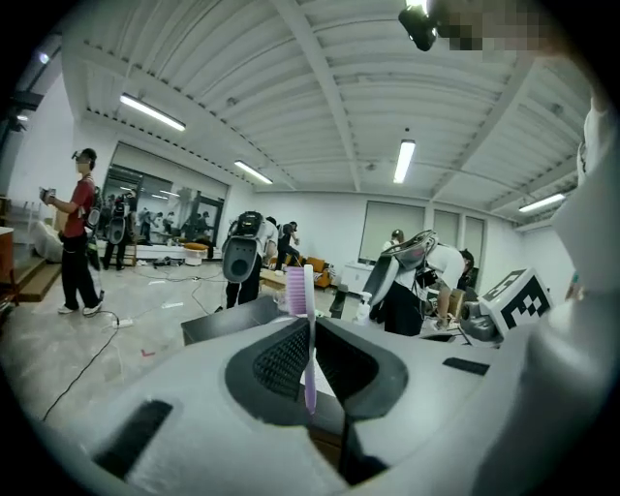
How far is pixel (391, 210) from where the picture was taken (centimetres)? 357.0 centimetres
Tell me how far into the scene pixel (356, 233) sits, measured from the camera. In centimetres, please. 383.8 centimetres
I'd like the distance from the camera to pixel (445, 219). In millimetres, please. 2966 millimetres
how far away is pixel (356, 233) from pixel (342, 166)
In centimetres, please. 178.6 centimetres
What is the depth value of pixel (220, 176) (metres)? 3.810 metres
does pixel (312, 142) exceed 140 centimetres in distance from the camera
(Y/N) Y
